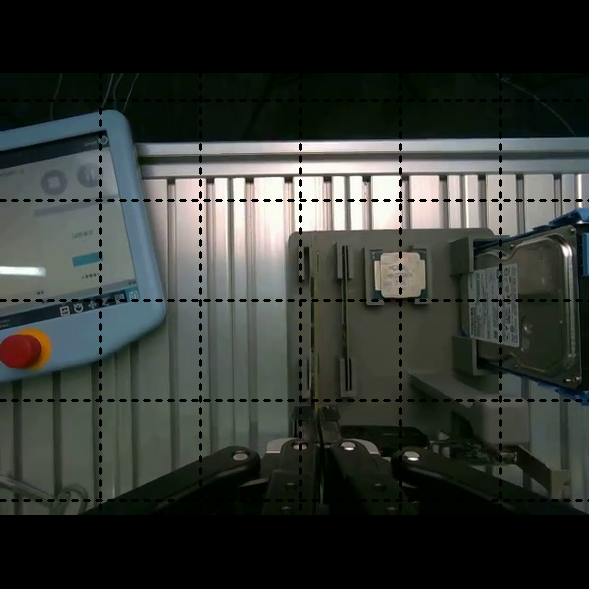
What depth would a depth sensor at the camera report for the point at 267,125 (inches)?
approximately 46.6 in

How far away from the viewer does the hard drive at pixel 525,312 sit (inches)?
approximately 10.1 in

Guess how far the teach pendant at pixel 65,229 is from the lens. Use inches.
approximately 13.2 in

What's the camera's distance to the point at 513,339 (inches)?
approximately 10.7 in

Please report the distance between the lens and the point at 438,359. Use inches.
approximately 14.2 in

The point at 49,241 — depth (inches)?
approximately 13.2 in

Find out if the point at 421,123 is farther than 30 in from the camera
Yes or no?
yes

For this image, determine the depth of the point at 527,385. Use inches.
approximately 14.5 in

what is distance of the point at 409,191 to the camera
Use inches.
approximately 14.7 in

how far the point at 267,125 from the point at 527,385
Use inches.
approximately 43.2 in

